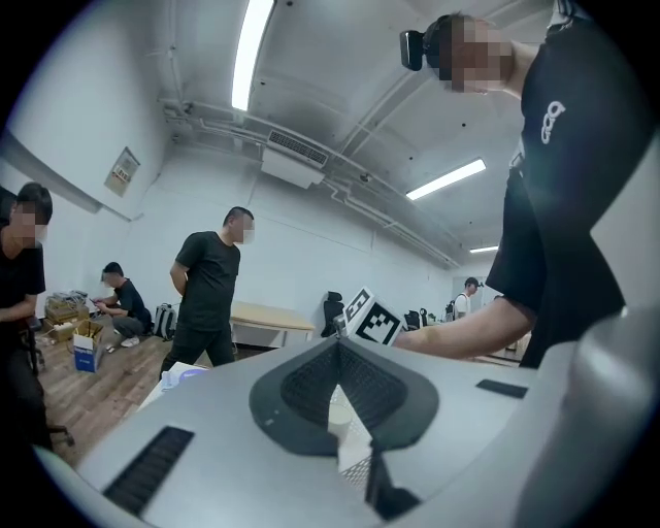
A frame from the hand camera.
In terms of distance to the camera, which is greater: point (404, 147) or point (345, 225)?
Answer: Point (345, 225).
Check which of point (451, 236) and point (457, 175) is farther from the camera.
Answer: Point (451, 236).
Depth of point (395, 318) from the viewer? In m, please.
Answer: 0.20 meters.
